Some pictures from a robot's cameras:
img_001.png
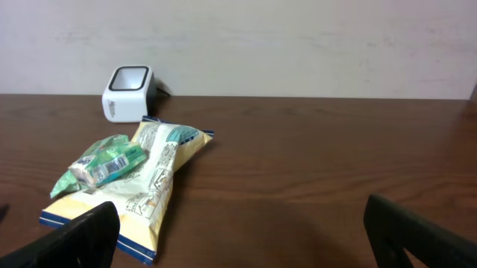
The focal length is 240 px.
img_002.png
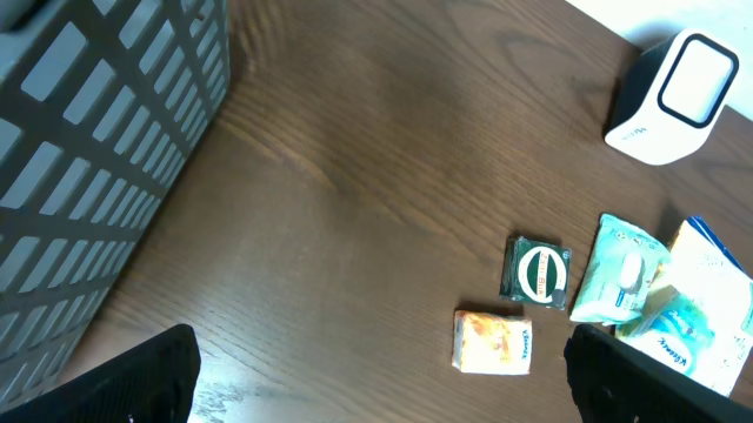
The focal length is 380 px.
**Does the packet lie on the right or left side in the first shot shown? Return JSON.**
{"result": "left"}

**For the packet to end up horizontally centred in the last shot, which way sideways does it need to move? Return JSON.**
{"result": "left"}

